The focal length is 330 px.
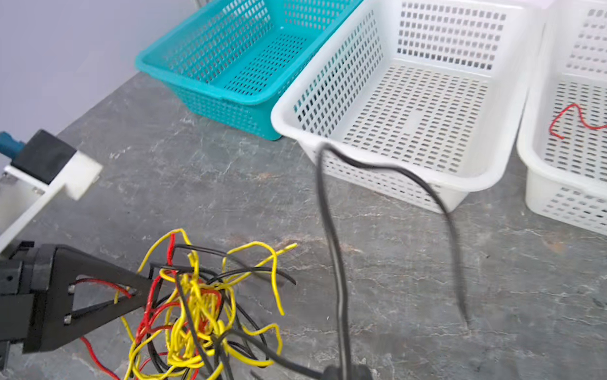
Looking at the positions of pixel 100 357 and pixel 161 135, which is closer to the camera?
pixel 100 357

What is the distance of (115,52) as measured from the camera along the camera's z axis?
0.745 meters

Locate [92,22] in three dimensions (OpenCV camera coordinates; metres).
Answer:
(-0.399, -0.302, 0.696)

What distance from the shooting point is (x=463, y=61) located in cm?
52.1

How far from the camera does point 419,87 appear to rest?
52.8 cm

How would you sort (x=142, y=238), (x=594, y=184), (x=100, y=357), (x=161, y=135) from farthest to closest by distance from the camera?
(x=161, y=135), (x=142, y=238), (x=100, y=357), (x=594, y=184)

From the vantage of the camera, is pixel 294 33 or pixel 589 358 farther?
pixel 294 33

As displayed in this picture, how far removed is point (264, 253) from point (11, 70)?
0.549m

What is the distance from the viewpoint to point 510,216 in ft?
1.205

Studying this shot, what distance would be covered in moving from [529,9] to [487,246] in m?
0.330

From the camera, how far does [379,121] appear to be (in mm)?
498

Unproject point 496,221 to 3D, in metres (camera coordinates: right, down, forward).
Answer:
(0.234, 0.035, 0.368)

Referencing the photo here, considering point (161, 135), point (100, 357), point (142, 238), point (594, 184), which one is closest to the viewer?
point (594, 184)

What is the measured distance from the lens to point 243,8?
0.660 metres

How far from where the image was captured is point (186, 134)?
0.583m

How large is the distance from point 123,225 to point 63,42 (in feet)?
1.294

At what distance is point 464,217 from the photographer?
1.248 ft

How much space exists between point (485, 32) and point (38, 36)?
2.462 ft

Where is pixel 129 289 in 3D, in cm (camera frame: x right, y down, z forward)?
(-14.9, 8.2, 30.6)

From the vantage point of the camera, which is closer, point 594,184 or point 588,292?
point 594,184

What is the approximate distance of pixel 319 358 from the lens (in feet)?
1.073

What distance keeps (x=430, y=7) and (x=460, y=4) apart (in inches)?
1.85

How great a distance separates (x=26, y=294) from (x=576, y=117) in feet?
2.028
